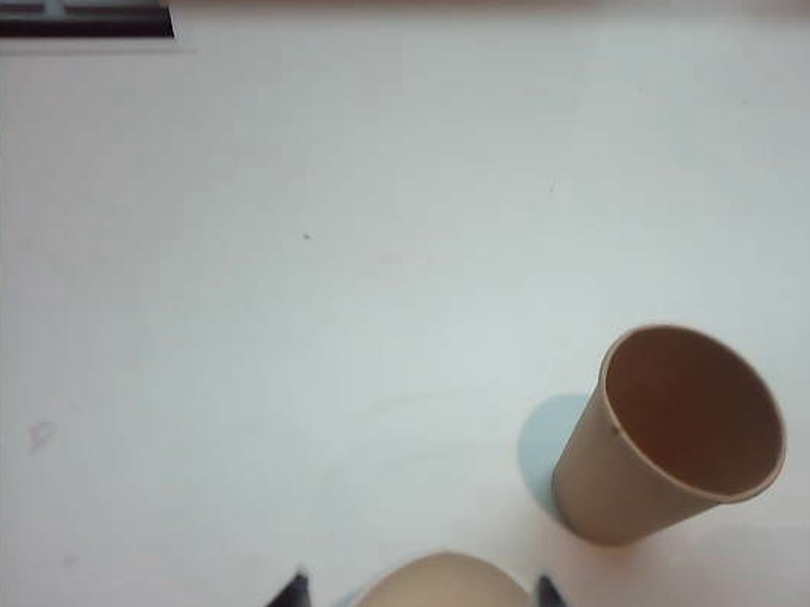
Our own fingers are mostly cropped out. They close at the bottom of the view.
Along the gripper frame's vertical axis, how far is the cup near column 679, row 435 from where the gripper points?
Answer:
down by 11.8 cm
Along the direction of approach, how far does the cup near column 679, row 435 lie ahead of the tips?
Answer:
roughly 18.9 cm
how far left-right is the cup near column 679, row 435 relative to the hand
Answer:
right by 9.5 cm
